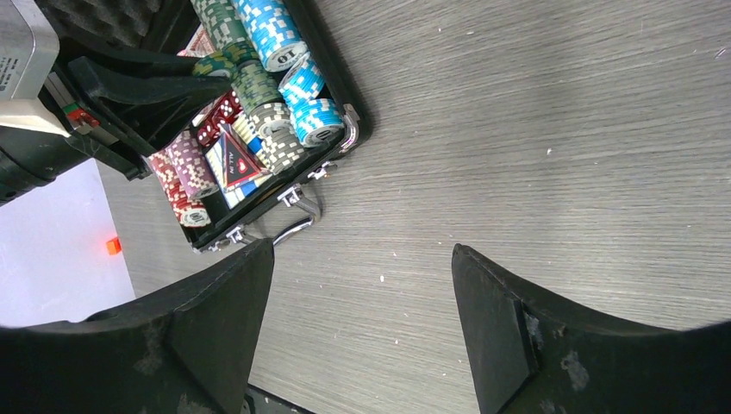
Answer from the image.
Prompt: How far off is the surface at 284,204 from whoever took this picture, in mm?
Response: 386 mm.

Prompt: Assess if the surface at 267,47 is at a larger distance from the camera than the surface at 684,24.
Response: Yes.

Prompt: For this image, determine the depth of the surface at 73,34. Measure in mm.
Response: 202 mm.

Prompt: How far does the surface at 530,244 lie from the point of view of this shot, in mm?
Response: 250 mm.

